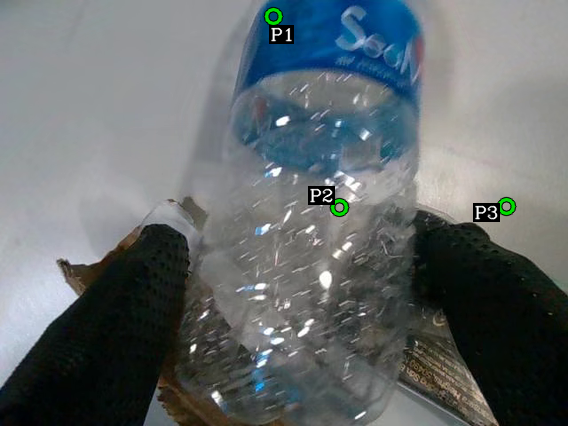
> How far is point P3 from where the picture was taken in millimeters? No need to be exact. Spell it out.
one hundred twenty-six millimetres
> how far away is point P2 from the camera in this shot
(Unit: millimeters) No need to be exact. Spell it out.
seventy-eight millimetres
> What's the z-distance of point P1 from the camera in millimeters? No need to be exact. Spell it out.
ninety-three millimetres
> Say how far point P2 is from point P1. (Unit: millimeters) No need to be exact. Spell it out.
fifty-four millimetres
